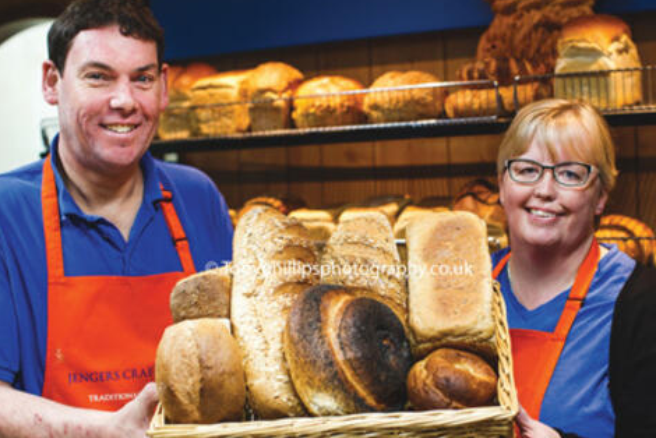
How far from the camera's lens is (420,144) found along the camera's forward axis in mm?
3657

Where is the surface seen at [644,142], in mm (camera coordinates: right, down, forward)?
(1266, -305, 3218)

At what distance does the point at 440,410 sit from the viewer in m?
1.10

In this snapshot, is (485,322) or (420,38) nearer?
(485,322)

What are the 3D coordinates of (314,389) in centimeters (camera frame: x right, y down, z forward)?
(-2, 25, 116)

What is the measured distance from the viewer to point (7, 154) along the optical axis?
25.6 feet

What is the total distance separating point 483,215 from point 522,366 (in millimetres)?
1500

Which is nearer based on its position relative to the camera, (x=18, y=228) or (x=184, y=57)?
(x=18, y=228)

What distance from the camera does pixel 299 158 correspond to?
3.94 metres

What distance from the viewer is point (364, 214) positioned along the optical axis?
60.4 inches

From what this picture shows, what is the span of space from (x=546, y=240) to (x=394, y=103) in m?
1.62

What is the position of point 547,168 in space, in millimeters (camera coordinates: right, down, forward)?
(441, -102, 1616)

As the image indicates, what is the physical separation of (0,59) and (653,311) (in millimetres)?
7426

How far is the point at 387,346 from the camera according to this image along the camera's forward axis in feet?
3.98

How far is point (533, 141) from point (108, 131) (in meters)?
0.85

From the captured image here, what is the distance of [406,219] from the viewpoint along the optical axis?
313 centimetres

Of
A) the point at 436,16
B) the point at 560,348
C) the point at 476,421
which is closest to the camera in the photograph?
the point at 476,421

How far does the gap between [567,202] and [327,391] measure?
71cm

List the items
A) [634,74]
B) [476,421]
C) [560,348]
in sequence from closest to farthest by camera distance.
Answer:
[476,421] → [560,348] → [634,74]

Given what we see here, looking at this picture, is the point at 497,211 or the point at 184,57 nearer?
the point at 497,211

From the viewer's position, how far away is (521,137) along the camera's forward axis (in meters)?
1.67

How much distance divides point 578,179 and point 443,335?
0.55 meters

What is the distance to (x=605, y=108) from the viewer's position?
2817 millimetres
